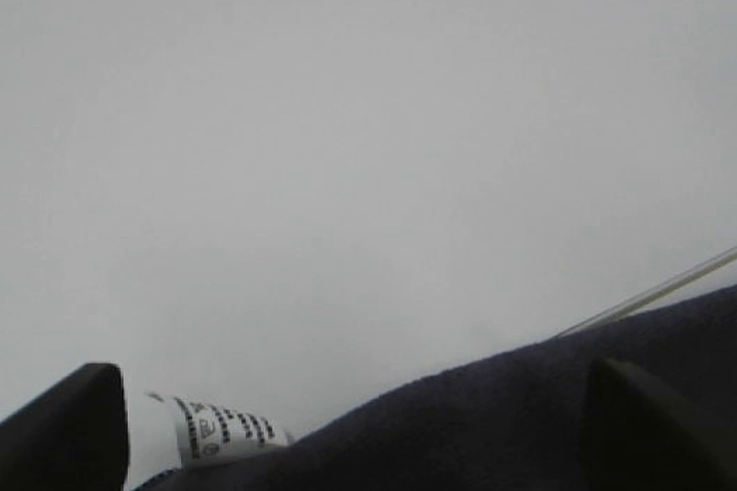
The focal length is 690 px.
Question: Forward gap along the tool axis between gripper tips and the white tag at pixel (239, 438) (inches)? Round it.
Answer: 2 in.

